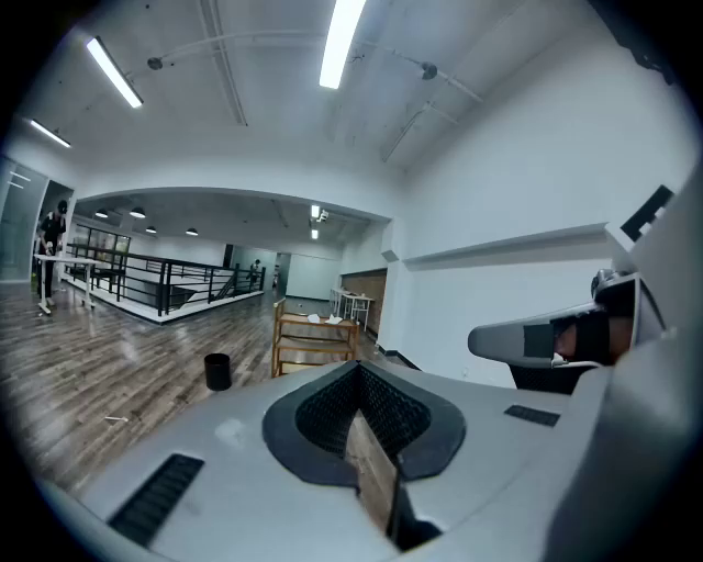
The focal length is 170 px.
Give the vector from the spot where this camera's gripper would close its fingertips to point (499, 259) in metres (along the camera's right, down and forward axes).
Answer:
(1.240, -0.241, 1.066)

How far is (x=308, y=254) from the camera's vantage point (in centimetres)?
543.8

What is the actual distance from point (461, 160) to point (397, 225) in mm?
1245

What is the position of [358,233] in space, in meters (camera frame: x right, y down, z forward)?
(0.106, -1.581, 5.353)

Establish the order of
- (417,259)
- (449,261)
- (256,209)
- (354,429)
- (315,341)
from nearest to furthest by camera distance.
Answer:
1. (354,429)
2. (315,341)
3. (449,261)
4. (417,259)
5. (256,209)

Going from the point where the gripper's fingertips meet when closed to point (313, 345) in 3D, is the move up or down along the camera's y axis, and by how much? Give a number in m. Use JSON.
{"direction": "down", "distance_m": 0.501}

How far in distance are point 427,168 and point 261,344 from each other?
344.7 centimetres

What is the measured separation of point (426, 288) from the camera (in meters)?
2.071

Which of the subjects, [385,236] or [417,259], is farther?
[385,236]

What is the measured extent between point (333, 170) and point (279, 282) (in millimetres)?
4264

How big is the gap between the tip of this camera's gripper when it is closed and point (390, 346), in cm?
251.7

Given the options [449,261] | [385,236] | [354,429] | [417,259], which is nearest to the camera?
[354,429]

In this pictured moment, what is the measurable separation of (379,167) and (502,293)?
251.5 centimetres

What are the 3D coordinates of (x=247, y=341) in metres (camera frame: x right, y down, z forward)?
(-1.539, 0.872, 2.062)

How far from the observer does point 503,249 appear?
3.748ft

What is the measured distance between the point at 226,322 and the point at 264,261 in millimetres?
3117

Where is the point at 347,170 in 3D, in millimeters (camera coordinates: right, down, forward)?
(-120, -1715, 2300)

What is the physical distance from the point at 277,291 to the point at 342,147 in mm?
4719

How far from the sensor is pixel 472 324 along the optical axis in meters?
1.342

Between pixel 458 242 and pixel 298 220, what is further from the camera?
pixel 298 220

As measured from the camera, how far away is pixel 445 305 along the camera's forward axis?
1717 mm

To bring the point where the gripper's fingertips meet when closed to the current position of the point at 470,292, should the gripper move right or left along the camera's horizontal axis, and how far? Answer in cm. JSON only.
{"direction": "right", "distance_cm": 111.2}

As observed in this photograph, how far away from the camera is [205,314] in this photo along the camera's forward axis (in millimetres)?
2675

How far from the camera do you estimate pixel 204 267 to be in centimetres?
287.9

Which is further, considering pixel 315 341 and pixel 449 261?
pixel 449 261

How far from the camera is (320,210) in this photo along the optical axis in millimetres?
4082

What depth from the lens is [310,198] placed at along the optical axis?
217.3 centimetres
